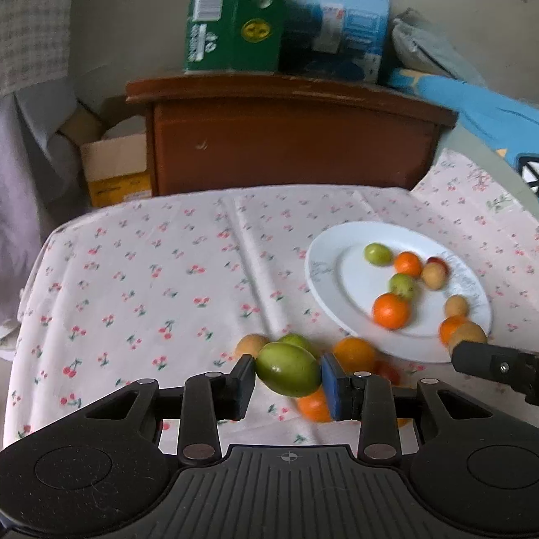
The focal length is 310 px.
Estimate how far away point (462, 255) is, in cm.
37.6
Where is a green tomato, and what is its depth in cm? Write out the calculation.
Pixel: (401, 285)
Edge pixels: (390, 279), (415, 292)
Size in the image = sqrt((415 - 390)^2 + (292 - 279)^2) = 28 px
Physical size: about 2.6 cm
Depth = focal length * physical size / size in the image = 310 * 2.6 / 28 = 28.8 cm
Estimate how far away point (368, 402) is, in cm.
8.4
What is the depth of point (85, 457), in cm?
5.0
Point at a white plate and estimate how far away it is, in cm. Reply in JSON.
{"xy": [346, 285], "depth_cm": 29.2}
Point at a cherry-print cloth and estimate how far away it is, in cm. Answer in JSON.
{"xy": [155, 287], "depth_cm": 26.8}
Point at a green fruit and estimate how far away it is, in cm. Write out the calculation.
Pixel: (288, 369)
Edge pixels: (279, 393), (298, 346)
Size in the image = sqrt((298 - 279)^2 + (393 - 346)^2) = 51 px
Physical size: about 2.4 cm
Depth = focal length * physical size / size in the image = 310 * 2.4 / 51 = 14.6 cm
